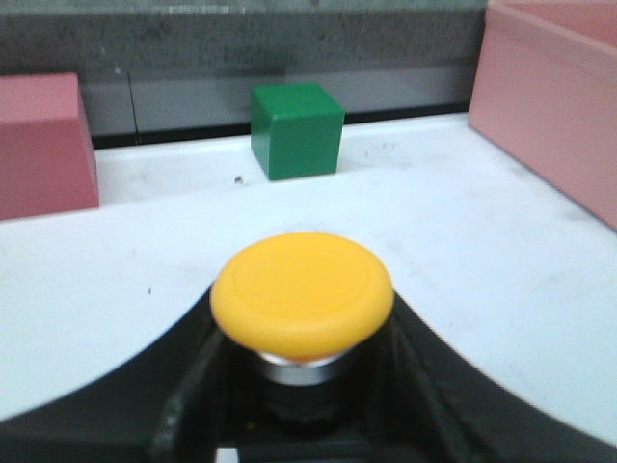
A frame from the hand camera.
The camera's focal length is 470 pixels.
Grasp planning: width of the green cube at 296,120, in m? 0.063 m.
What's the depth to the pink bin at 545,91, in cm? 31.9 cm.
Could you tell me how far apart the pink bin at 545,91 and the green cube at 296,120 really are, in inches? 6.7 in.
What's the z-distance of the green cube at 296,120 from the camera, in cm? 28.8 cm.
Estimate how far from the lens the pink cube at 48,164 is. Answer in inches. 9.7 in.
